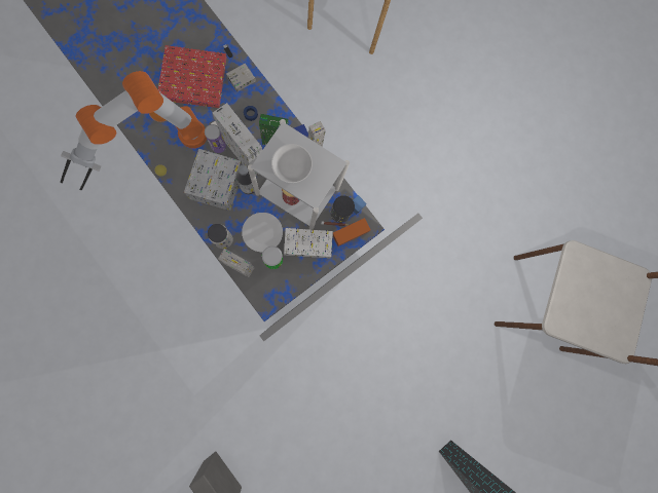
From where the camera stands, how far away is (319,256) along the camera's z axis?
1469 millimetres

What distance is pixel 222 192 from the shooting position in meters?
1.418

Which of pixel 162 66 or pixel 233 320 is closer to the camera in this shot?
pixel 162 66

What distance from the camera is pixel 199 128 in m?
1.426

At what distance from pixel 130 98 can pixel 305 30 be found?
5.109ft

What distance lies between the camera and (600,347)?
1.789 meters

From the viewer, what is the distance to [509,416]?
216.7 cm

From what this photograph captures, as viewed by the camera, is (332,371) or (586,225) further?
(586,225)

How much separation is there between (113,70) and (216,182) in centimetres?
60.6

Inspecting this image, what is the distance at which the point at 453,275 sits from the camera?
2253 mm

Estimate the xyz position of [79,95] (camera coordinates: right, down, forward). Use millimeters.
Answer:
(-1318, -802, 2214)

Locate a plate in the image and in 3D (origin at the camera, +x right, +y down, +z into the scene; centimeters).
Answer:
[261,231], at (-24.1, -5.3, 149.6)

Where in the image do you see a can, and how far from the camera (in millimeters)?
(272, 257), 1368 millimeters

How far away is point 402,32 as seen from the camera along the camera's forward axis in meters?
2.445

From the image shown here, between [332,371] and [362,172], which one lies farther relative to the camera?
[362,172]

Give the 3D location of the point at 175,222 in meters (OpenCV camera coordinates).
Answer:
(-0.793, -0.125, 2.160)

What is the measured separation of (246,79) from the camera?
155.2 cm

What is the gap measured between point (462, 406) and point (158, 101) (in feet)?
6.415

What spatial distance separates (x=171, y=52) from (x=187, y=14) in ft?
0.601

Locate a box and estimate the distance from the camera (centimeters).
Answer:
(307, 242), 146.7 centimeters
